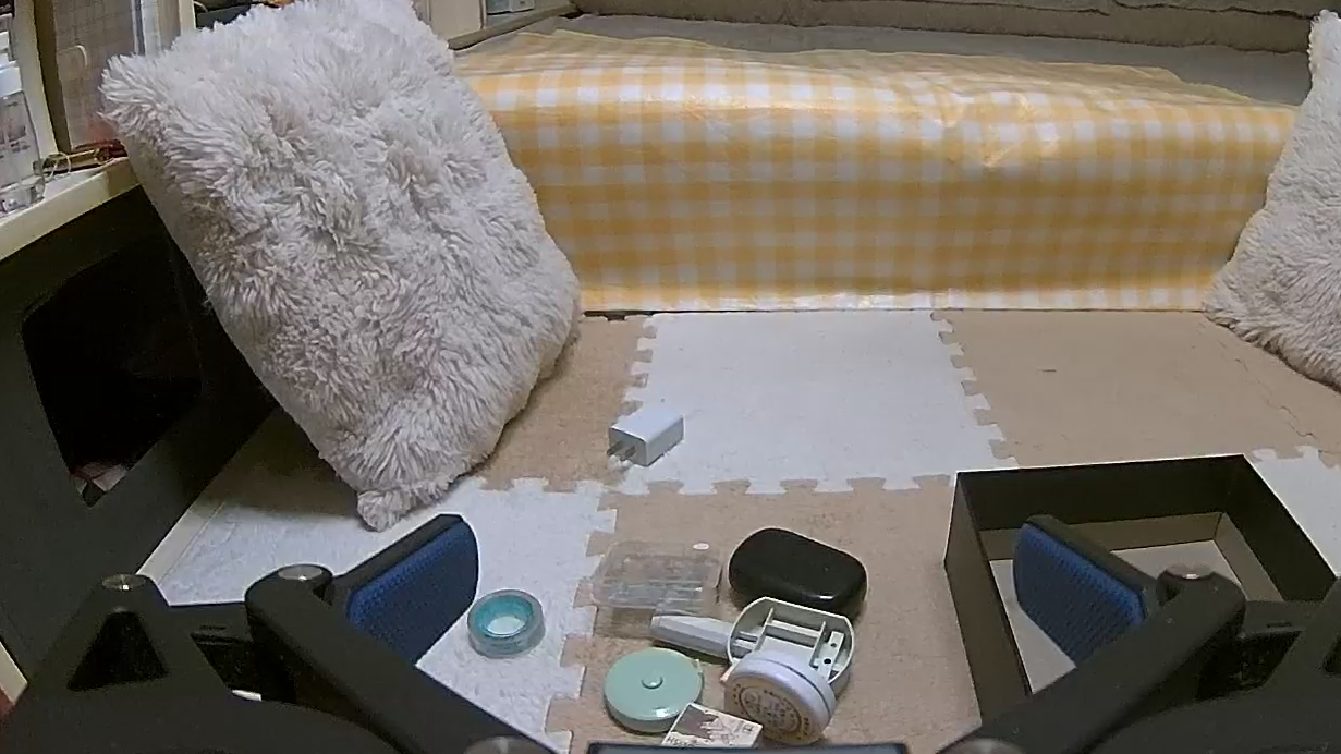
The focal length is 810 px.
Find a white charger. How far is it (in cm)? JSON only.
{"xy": [643, 437], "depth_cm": 57.9}
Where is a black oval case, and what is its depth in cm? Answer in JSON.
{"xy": [797, 569], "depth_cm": 44.2}
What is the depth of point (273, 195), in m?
0.446
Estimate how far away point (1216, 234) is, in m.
0.773
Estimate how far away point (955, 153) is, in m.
0.725
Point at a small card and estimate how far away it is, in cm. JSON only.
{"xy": [711, 724], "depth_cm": 35.3}
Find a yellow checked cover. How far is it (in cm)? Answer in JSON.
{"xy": [879, 182], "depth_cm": 74.4}
